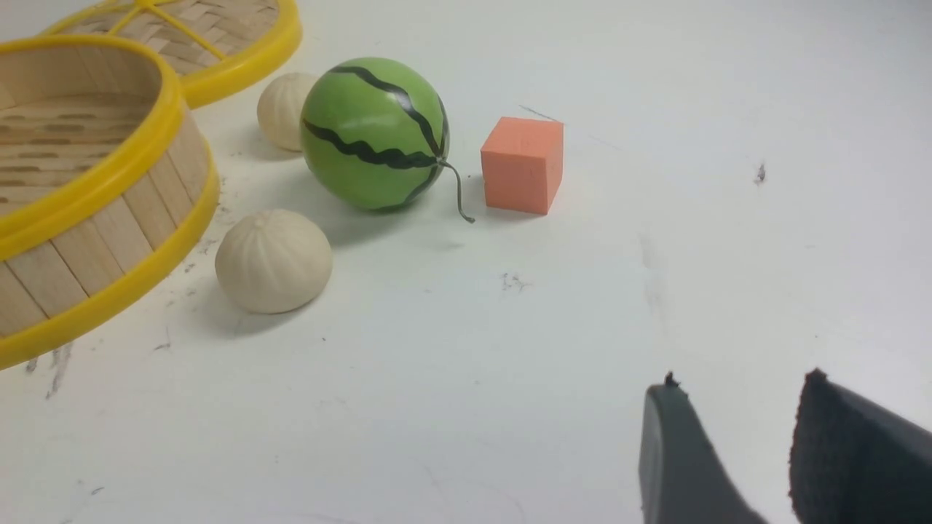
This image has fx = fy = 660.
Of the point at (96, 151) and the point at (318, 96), the point at (96, 151) is lower.
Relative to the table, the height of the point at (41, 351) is 0 millimetres.
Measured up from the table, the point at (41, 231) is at 58 millimetres.
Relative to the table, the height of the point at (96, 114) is 31 millimetres.
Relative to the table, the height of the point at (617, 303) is 0 millimetres.
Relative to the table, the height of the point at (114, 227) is 41 millimetres.
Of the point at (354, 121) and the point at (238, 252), the point at (354, 121) is higher.
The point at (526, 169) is 27 millimetres above the table.
